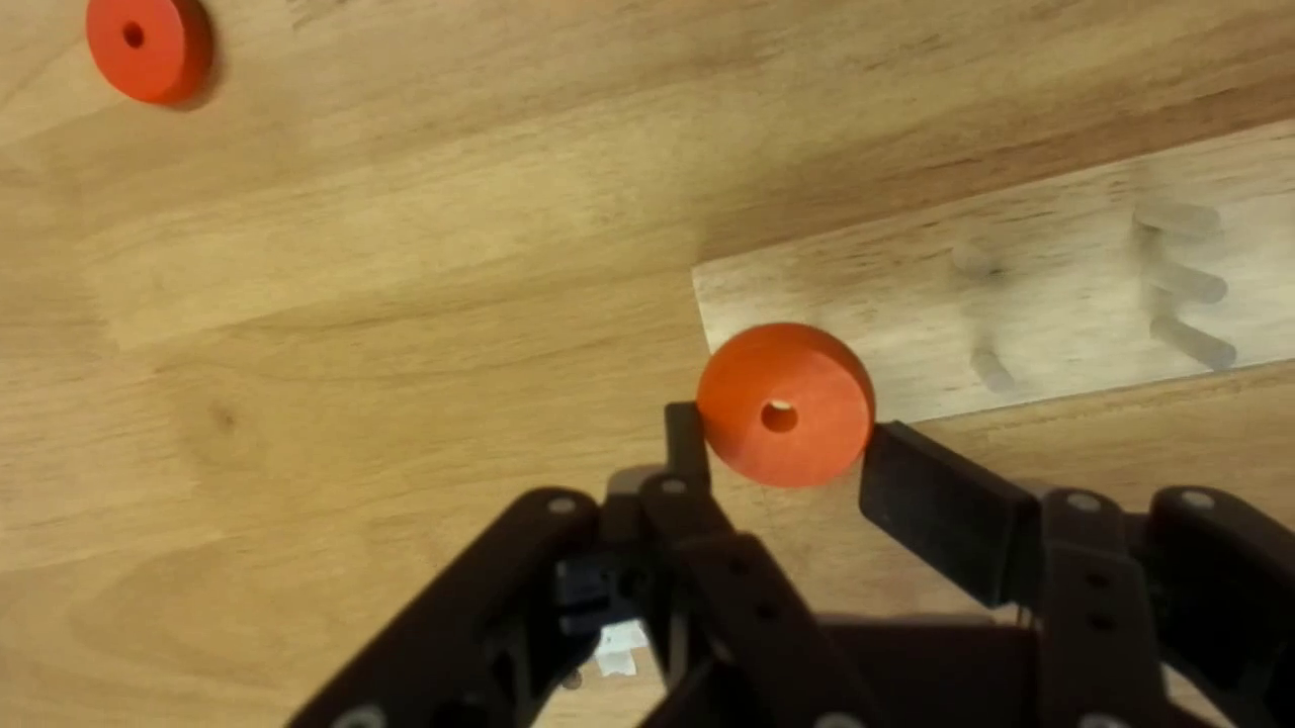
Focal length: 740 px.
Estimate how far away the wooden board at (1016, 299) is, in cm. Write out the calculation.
Real span ≈ 5.3 cm
Endpoints: (991, 193), (1041, 399)
Span in the image = √((1041 − 991)² + (399 − 193)²) = 212 px
Distance from the camera = focal length × real span ÷ span in the image = 740 × 5.3 ÷ 212 = 18.5 cm
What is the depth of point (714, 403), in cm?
15.9
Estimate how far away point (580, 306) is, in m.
0.222
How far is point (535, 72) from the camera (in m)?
0.207
